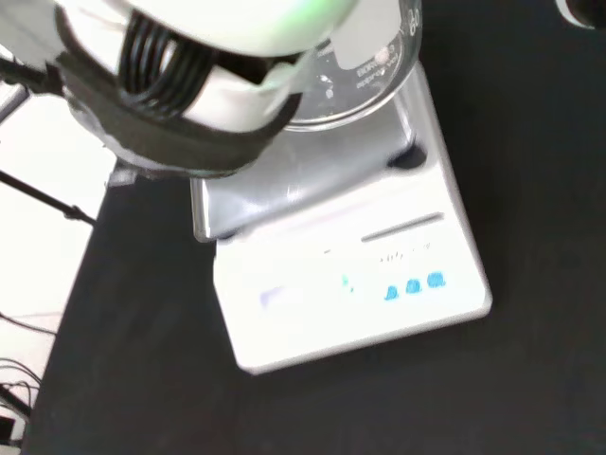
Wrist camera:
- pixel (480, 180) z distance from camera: 440 mm
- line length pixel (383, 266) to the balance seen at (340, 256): 32 mm
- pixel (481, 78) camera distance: 484 mm
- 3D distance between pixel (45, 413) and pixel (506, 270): 430 mm
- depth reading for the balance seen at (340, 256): 411 mm
